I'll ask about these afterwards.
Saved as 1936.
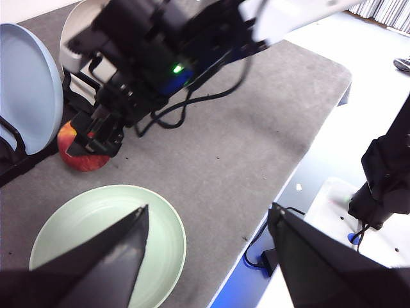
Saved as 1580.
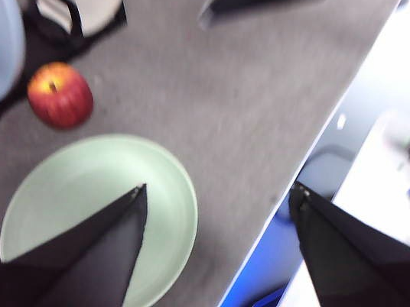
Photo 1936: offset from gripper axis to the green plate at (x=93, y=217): Left by 7 in; down by 7 in.
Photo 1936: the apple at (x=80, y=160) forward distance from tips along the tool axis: 12 in.
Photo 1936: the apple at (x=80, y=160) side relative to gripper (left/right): Left.
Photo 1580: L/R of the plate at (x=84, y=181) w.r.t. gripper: Left.
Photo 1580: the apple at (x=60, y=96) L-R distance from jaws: Left by 7 in.
